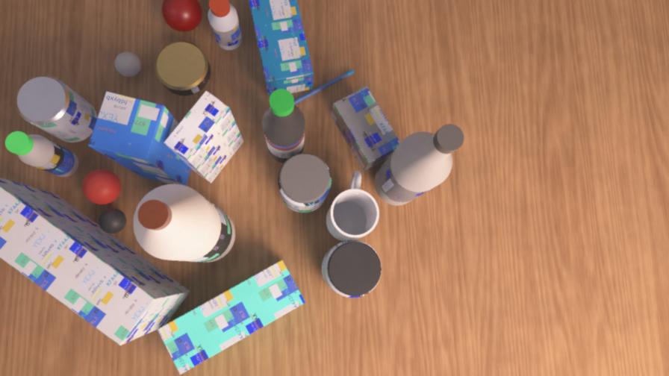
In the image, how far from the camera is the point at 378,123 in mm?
787

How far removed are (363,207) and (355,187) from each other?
0.273 ft

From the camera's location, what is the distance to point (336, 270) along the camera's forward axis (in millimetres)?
703

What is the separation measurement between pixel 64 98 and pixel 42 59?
6.98 inches

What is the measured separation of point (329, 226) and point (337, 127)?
0.178m

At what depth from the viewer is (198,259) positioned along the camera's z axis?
2.158ft

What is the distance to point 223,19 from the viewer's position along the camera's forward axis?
76.6cm

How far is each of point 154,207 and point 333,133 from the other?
1.331 feet

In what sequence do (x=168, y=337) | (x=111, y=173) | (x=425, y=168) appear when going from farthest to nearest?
(x=111, y=173), (x=168, y=337), (x=425, y=168)

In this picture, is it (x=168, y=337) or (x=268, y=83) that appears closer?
(x=168, y=337)

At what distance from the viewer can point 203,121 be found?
0.647m

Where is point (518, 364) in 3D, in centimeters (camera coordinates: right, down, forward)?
(29.8, 28.6, 81.0)

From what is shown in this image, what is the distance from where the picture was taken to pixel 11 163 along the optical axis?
0.801 metres

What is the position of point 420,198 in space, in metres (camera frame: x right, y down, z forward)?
(0.145, 0.018, 0.841)

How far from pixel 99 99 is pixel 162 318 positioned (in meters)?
0.379

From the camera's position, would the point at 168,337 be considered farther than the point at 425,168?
Yes

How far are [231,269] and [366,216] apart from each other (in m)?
0.233

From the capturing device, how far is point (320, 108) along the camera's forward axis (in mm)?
853

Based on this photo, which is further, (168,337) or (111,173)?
(111,173)

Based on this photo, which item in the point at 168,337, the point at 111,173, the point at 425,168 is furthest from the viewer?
the point at 111,173

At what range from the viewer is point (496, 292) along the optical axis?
826 millimetres

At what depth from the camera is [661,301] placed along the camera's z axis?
0.844 metres

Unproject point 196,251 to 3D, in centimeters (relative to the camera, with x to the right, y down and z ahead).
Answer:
(-16.0, 7.4, 58.2)
